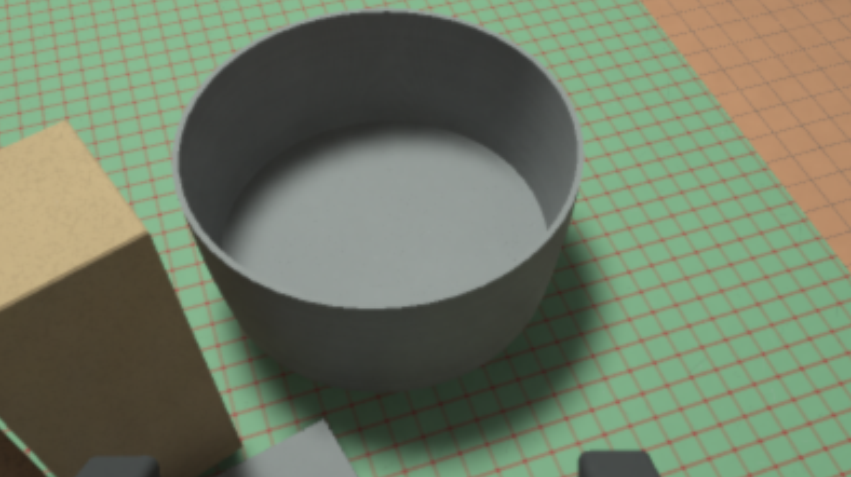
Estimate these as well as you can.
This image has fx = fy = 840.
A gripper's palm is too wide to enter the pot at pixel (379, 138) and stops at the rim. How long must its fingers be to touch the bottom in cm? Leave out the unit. 7.0
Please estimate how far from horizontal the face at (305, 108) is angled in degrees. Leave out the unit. 85
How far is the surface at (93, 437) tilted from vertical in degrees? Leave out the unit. 0
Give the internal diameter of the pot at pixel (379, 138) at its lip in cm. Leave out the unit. 17.4
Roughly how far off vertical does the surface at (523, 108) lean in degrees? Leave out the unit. 3
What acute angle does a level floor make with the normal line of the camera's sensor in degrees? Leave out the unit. 52
